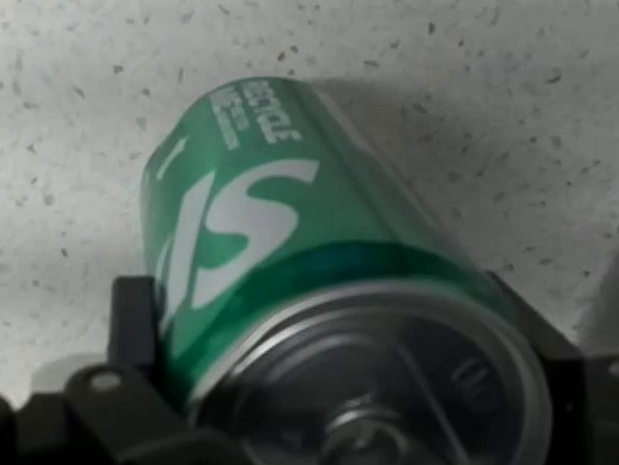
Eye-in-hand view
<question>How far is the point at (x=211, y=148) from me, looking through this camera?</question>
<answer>Approximately 17.9 centimetres</answer>
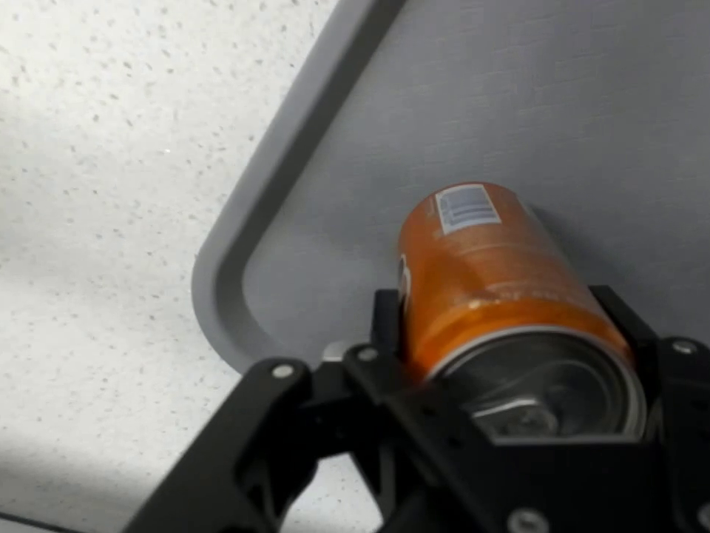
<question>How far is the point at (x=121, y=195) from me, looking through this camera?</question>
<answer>Approximately 26.2 centimetres</answer>
